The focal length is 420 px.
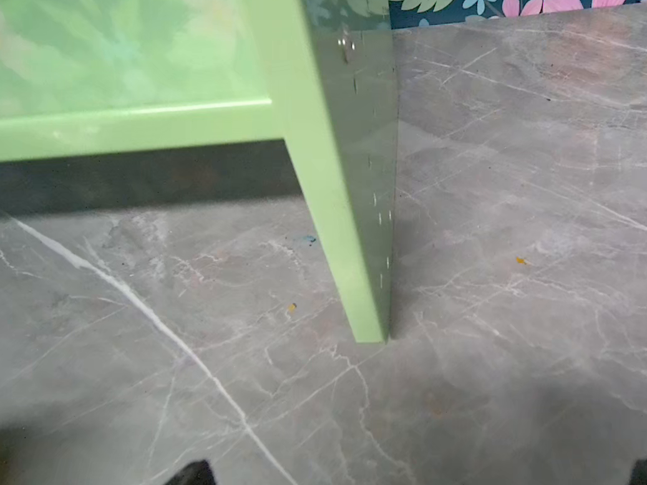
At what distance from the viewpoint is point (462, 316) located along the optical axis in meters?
0.192

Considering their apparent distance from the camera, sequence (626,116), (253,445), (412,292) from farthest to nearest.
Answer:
(626,116) → (412,292) → (253,445)

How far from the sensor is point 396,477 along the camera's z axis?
0.160 metres

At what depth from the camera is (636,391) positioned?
0.150 metres

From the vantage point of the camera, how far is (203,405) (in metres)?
0.202

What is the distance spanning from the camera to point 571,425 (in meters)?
0.150

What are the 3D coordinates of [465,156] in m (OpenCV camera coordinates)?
(0.093, -0.053, 0.260)

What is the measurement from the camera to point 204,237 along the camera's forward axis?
0.882ft

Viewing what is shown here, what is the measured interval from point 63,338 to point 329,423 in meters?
0.149

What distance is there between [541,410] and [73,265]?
0.265 m

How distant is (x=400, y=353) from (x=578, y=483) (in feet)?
0.277

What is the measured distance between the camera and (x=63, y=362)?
0.778 feet

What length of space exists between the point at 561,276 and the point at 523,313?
0.097 ft

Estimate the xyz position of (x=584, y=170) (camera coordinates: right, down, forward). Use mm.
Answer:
(157, -41, 227)

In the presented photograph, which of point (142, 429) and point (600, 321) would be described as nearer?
point (600, 321)

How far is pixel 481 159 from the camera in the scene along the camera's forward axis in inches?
10.01

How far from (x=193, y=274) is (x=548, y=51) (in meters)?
0.304

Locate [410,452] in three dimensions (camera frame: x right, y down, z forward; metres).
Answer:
(0.035, 0.078, 0.164)

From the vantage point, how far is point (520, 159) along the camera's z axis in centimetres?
24.6

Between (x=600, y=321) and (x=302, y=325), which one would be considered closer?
(x=600, y=321)

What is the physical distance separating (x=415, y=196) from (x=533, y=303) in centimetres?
9.4

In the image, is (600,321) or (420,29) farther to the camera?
(420,29)

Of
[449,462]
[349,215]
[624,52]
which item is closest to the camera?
[349,215]
